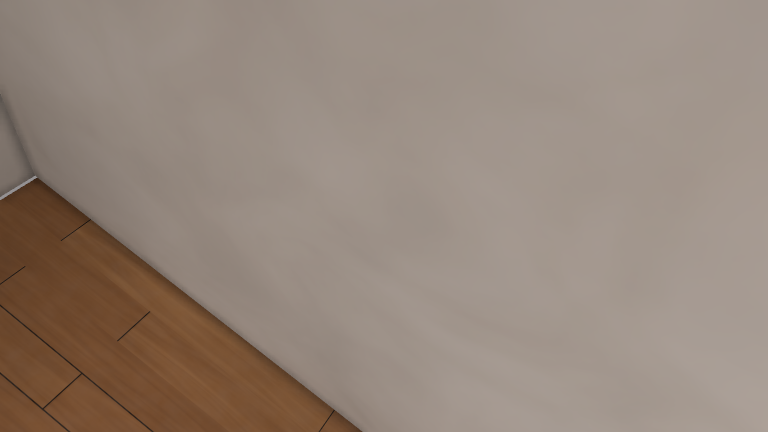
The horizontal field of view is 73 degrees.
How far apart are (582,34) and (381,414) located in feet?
3.823

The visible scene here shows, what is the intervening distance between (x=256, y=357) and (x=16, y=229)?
846mm

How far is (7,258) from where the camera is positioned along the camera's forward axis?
5.114ft

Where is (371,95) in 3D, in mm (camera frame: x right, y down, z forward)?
(-17, -162, 697)

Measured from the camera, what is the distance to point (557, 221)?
2.172ft

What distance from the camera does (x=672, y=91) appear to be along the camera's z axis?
0.490 meters

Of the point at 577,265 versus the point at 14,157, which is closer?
the point at 577,265

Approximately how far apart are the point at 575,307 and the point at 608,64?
0.370 meters

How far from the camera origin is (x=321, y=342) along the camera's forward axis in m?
1.314

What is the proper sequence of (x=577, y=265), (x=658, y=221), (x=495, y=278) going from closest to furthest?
(x=658, y=221), (x=577, y=265), (x=495, y=278)

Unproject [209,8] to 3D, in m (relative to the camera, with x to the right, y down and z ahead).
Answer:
(-0.256, -0.304, 0.761)

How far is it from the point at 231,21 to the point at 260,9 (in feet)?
0.229

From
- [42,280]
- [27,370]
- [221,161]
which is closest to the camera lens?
[221,161]

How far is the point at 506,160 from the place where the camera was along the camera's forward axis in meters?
0.645

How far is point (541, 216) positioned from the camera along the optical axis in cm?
67.1

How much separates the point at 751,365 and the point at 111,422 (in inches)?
57.57

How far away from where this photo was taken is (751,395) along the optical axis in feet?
2.199

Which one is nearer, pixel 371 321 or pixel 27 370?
pixel 371 321

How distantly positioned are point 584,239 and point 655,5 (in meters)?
0.295

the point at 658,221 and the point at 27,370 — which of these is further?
the point at 27,370

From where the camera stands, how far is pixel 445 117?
0.654 metres

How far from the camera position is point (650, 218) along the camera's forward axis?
0.587m

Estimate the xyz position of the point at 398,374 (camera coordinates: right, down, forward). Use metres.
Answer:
(0.033, 0.364, 1.191)
